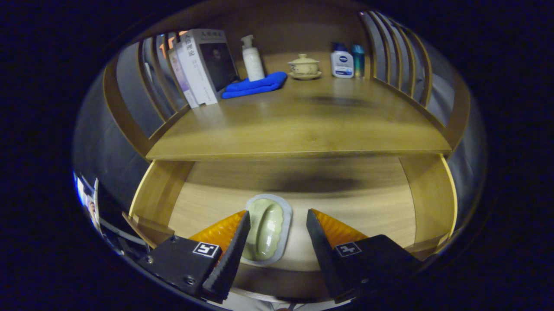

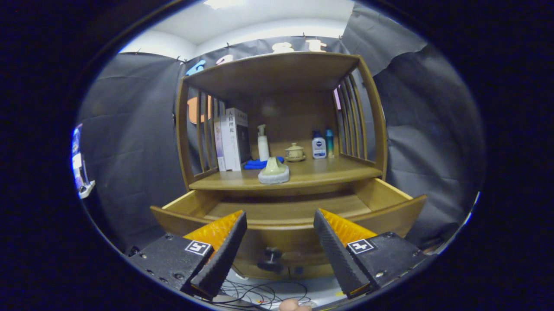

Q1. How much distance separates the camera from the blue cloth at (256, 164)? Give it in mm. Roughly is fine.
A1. 512 mm.

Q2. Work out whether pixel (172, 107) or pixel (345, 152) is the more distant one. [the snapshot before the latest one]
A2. Pixel (172, 107).

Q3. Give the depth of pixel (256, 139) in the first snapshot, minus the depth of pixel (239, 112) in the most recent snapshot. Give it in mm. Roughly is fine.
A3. -386 mm.

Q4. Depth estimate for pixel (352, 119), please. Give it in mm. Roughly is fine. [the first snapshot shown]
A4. 148 mm.

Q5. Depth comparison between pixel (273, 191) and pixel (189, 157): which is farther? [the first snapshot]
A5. Pixel (273, 191).

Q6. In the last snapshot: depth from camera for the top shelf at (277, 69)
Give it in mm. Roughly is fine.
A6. 368 mm.

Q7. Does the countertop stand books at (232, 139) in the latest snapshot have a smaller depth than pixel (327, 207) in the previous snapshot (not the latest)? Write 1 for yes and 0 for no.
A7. 0

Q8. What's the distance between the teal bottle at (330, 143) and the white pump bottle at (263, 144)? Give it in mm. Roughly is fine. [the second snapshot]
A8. 299 mm.

